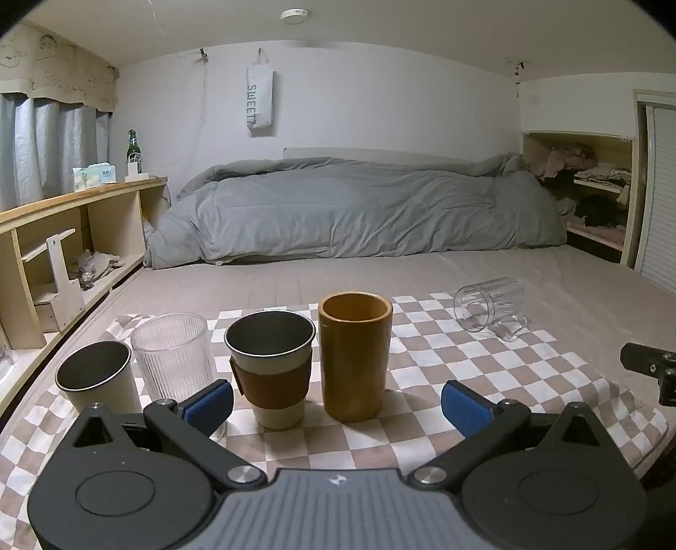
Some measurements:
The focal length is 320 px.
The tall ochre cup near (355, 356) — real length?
13.5 cm
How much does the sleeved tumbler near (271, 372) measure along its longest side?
11.5 cm
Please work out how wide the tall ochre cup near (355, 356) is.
6.6 cm
